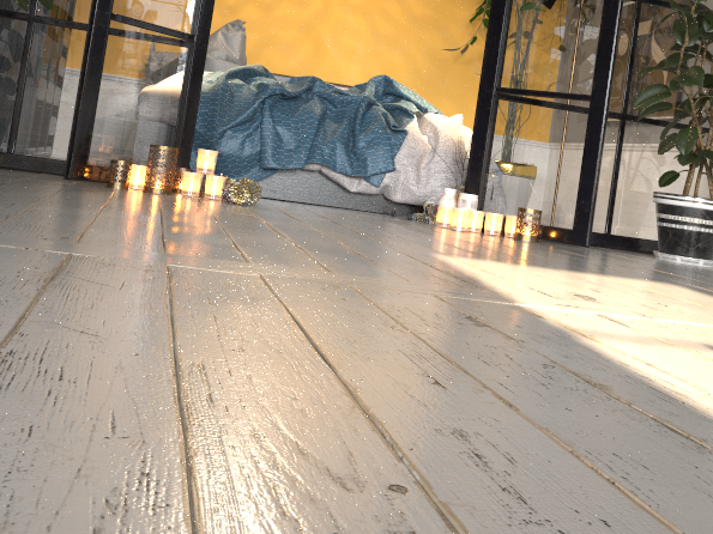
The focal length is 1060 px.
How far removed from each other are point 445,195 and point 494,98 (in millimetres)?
504

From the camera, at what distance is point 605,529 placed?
2.28 feet

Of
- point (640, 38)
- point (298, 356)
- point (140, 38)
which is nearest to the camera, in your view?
point (298, 356)

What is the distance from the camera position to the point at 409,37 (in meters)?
7.42

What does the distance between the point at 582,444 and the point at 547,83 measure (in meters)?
3.92

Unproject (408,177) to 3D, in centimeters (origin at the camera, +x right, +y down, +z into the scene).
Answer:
(25, -43, 517)

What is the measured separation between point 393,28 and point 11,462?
697 cm

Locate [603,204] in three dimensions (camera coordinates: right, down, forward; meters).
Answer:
(1.18, -0.30, 5.01)

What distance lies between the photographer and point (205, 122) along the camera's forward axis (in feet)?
16.4

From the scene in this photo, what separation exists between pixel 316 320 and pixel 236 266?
552mm

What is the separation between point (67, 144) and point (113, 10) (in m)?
0.68

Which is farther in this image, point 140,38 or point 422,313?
point 140,38

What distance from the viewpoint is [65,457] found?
704 mm

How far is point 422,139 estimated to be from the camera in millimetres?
5276

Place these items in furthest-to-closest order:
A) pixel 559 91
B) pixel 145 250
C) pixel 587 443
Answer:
pixel 559 91
pixel 145 250
pixel 587 443

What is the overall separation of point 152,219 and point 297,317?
1488 millimetres

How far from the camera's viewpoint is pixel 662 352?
158 cm

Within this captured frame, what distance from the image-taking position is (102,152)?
4224mm

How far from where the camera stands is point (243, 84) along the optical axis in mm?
5222

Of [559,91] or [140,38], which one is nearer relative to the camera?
[140,38]

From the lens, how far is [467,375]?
3.85ft

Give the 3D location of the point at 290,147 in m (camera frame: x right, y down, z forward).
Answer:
(-0.31, -0.57, 5.08)

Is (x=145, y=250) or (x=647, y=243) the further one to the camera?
(x=647, y=243)
